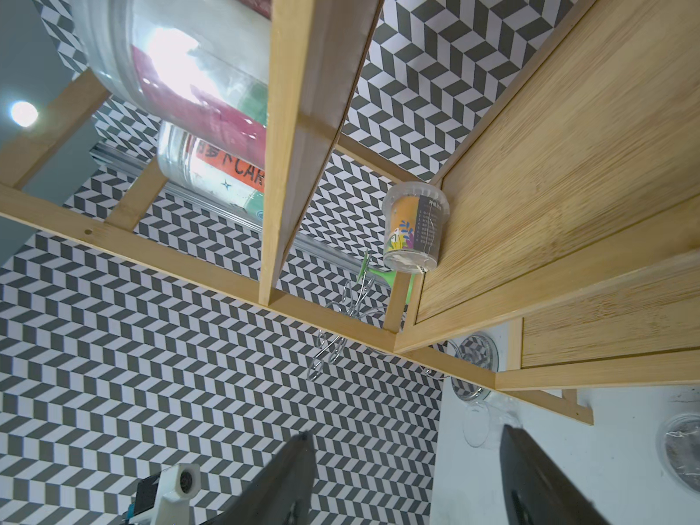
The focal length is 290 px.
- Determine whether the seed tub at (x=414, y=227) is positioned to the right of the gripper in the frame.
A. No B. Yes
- B.
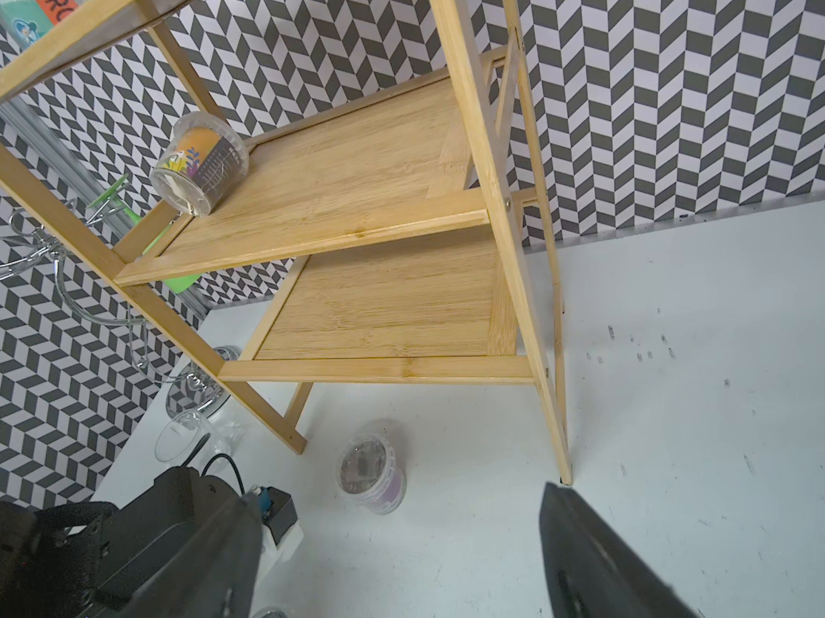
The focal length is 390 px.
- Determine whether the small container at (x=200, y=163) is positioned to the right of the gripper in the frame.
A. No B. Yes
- A.
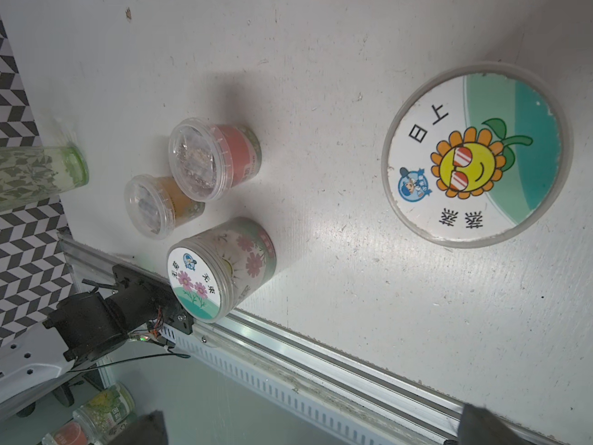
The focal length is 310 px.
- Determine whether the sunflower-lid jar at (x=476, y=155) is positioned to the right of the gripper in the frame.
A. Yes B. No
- A.
